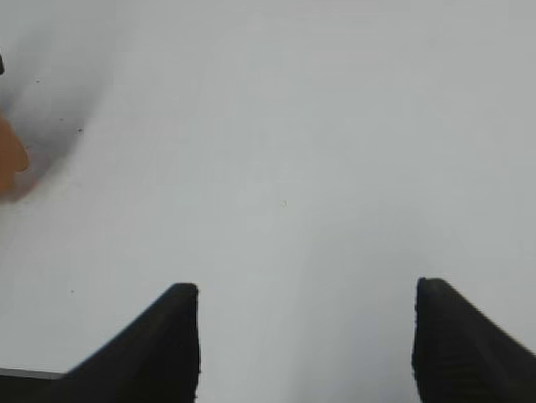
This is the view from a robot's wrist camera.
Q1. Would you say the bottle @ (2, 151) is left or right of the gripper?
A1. From what I can see, left.

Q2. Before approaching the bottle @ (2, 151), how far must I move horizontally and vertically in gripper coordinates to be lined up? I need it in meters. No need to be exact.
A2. Go 0.23 metres left and 0.04 metres down.

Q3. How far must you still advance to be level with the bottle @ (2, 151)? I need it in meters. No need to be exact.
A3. I'd say 0.28 metres.

